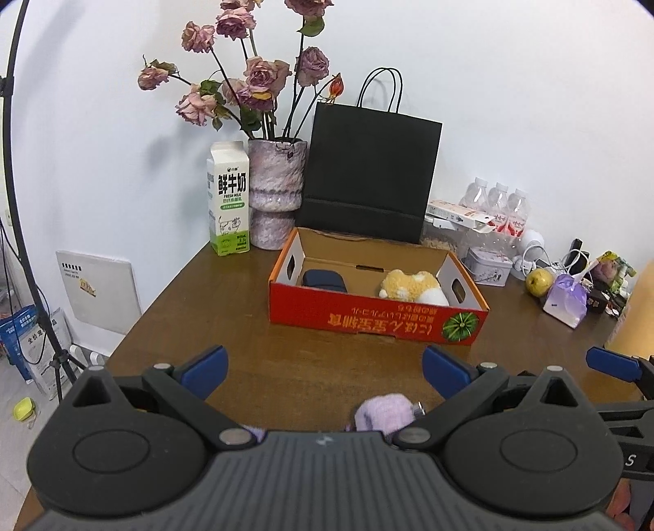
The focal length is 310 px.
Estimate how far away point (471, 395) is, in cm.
7.5
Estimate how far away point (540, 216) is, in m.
0.685
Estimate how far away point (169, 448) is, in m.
0.050
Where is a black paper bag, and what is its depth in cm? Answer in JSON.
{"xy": [372, 172], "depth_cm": 57.3}
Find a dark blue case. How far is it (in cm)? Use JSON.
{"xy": [323, 280], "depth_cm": 51.0}
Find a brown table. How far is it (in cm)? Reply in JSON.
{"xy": [172, 311], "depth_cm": 43.4}
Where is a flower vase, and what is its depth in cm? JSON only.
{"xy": [276, 192], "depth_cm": 59.1}
